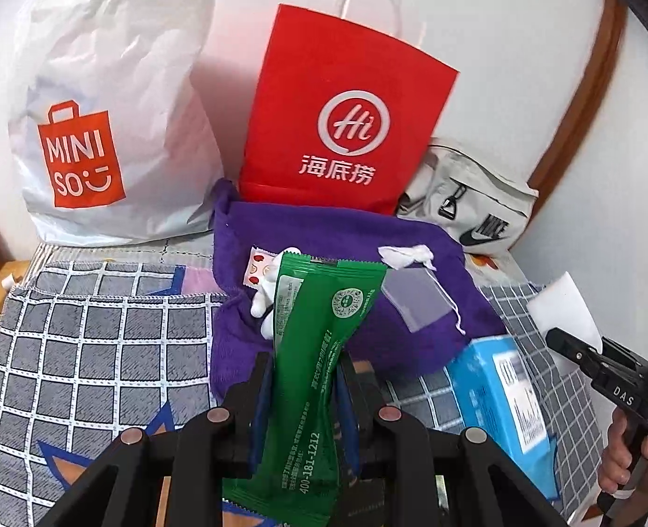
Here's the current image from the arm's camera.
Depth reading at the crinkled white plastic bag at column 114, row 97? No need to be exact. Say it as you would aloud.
fourteen centimetres
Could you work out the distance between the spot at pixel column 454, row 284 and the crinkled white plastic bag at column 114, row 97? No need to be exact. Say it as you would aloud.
forty-five centimetres
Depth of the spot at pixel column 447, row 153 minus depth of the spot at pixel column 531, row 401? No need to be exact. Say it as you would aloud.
sixteen centimetres
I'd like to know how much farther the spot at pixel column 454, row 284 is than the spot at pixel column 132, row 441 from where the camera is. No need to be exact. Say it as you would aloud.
thirty-four centimetres
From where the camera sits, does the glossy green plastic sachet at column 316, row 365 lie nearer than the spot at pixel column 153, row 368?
yes
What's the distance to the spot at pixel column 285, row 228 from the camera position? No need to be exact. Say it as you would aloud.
thirty-five centimetres
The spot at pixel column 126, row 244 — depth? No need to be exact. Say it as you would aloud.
twenty-seven centimetres
